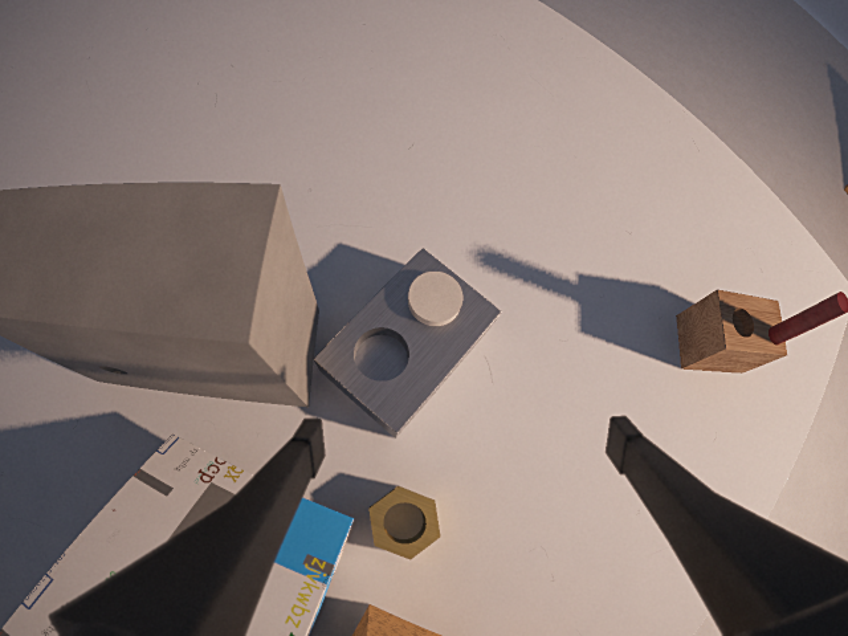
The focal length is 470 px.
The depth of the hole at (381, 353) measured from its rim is 15 millimeters.
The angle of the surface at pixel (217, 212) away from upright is 90 deg.
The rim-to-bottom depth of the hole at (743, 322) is 12 millimeters.
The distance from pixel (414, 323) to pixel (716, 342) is 208 millimeters.
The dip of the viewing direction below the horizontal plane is 70 deg.
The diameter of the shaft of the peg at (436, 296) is 32 millimeters.
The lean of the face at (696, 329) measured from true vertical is 0 deg.
